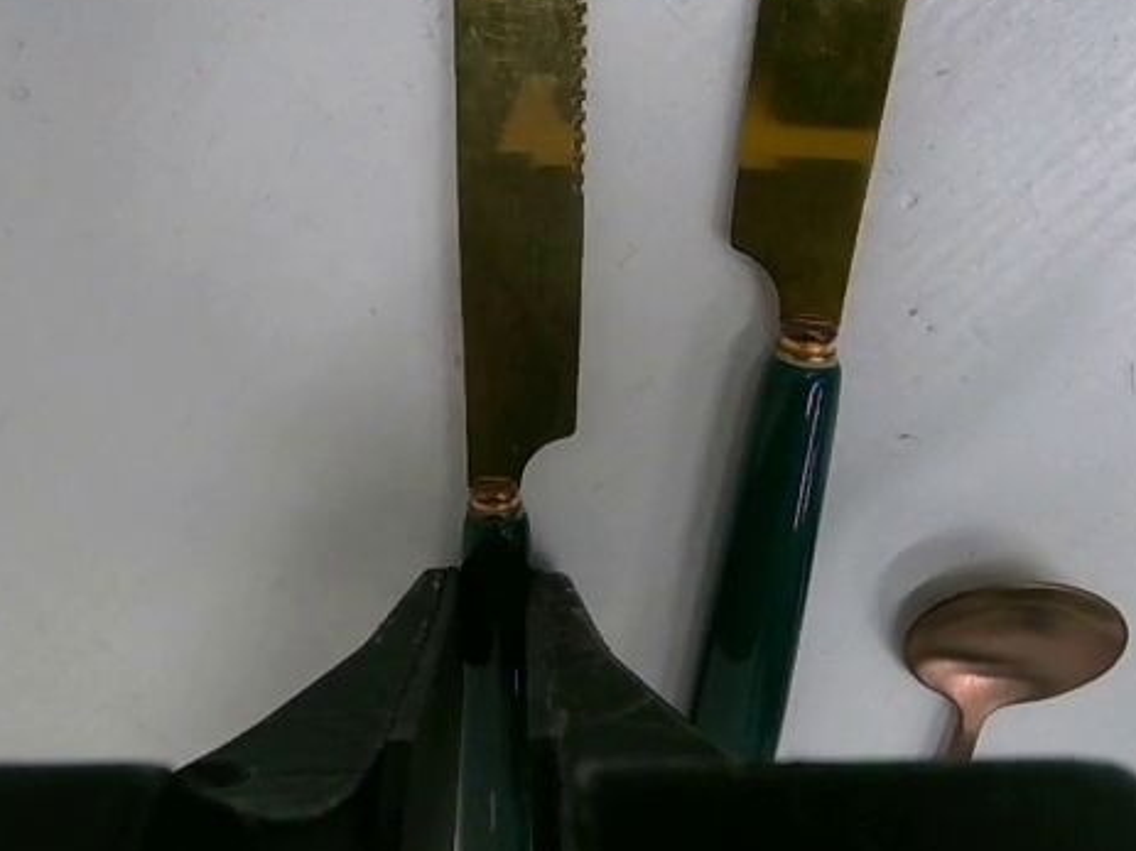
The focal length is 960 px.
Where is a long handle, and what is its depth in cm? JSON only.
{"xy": [761, 589], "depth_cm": 13.8}
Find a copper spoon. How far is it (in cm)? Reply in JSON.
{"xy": [1019, 643], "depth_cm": 13.8}
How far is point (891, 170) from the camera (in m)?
0.117
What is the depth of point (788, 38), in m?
0.109
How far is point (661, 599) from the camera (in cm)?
14.8
